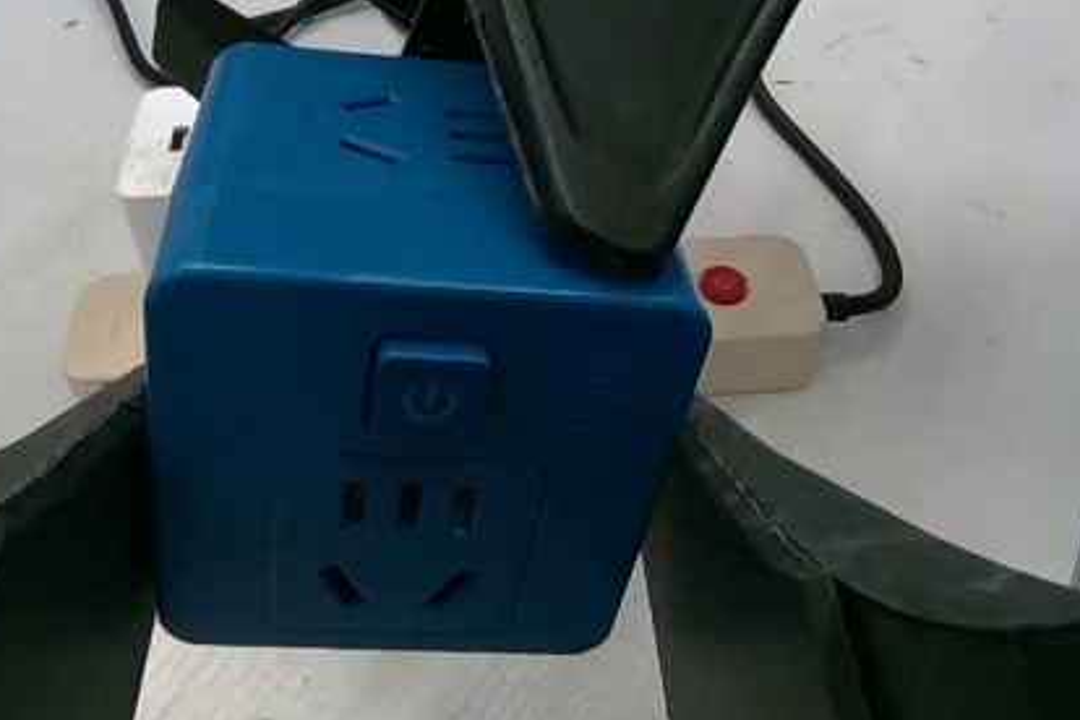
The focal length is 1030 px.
Quick check: width of the blue plug at 416,418? Give it in centimetres. Digits only.
5.7
